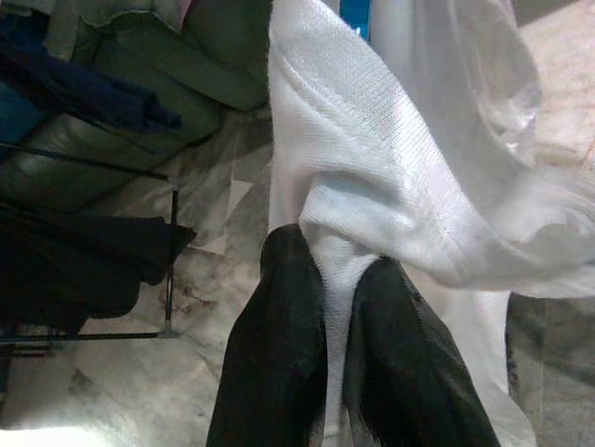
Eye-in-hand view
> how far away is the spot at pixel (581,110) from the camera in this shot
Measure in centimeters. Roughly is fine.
72 centimeters
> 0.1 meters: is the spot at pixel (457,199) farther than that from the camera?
nope
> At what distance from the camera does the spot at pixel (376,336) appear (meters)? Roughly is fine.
0.06 meters
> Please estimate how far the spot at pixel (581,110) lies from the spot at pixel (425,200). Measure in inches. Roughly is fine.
34 inches
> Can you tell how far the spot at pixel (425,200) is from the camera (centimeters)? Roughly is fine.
8 centimeters
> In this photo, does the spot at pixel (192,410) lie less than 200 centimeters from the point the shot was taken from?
yep
